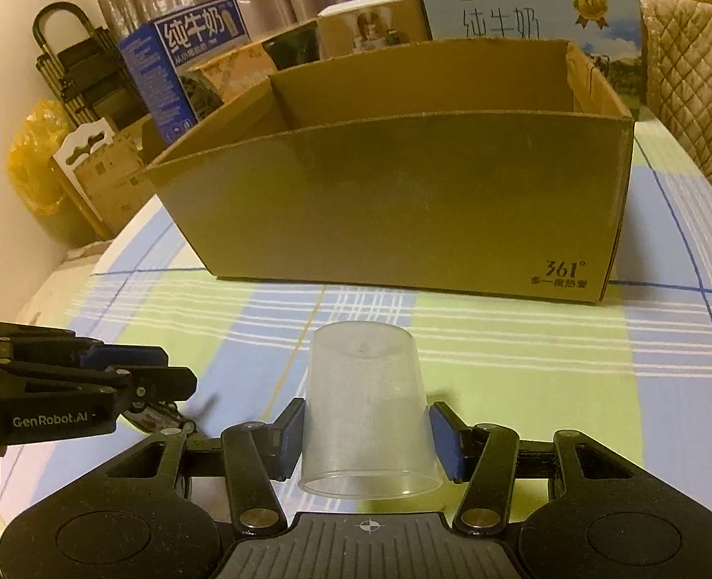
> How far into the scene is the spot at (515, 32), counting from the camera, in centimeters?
33.6
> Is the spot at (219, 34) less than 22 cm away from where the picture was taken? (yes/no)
no
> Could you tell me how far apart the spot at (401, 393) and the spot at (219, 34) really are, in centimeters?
66.5
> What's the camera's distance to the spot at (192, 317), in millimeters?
318
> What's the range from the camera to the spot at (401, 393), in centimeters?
12.7
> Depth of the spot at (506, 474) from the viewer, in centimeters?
6.6
